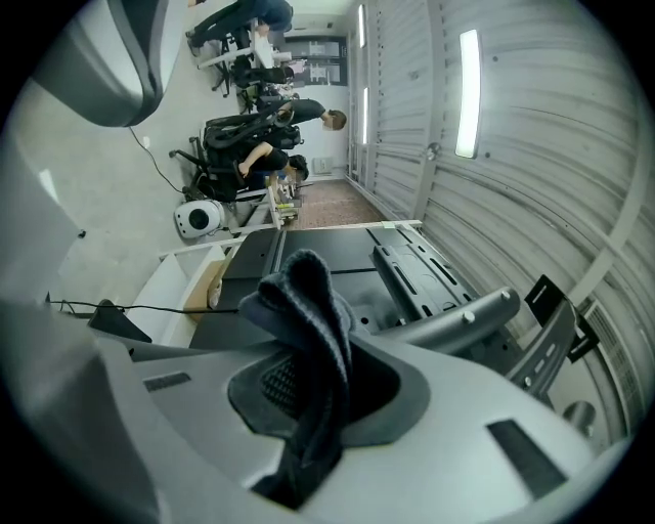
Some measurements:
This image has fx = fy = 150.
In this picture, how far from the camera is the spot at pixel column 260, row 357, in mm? 61 mm.
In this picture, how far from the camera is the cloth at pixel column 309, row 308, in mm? 76 mm.
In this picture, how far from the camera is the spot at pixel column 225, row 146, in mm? 1033 mm.
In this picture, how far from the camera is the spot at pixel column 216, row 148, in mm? 1019 mm.
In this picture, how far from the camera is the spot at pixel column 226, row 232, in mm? 2034 mm.
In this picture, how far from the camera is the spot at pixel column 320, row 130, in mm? 3999 mm.
